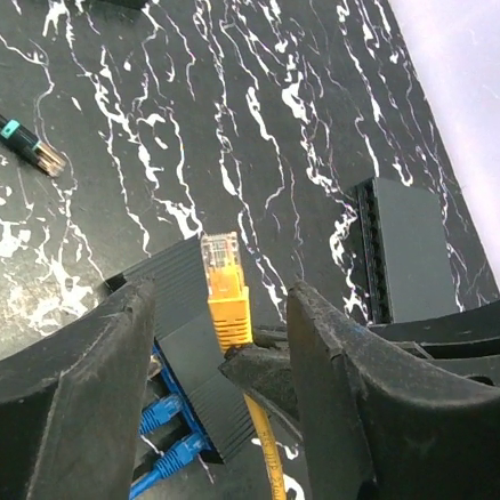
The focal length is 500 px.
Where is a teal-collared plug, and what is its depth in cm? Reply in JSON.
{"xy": [22, 140], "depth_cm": 31.6}
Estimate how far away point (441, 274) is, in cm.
49.8
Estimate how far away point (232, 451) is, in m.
0.317
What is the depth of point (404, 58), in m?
0.627
